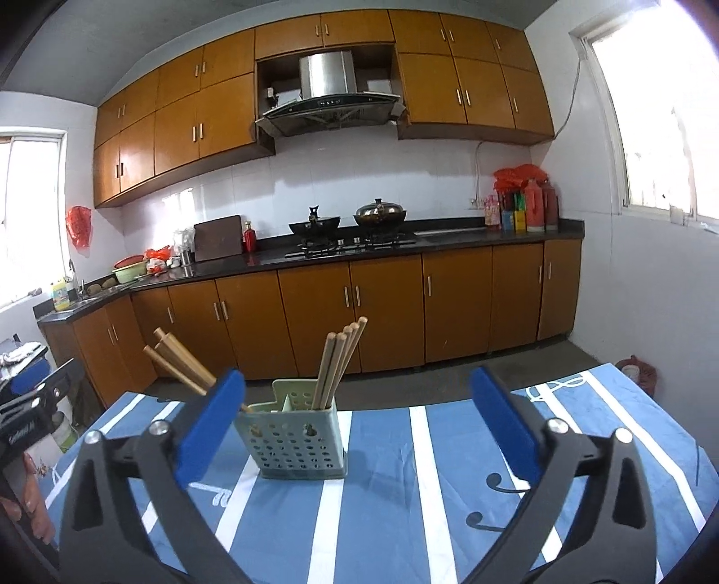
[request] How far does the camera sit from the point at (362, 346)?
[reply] Maybe 1.537 meters.
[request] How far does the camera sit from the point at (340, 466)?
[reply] Maybe 0.321 meters.
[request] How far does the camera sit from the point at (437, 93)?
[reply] Maybe 1.312 meters.
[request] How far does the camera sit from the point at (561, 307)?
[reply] Maybe 1.487 meters.
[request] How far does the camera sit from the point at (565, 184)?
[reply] Maybe 1.418 meters.
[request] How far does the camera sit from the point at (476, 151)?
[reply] Maybe 1.741 meters.
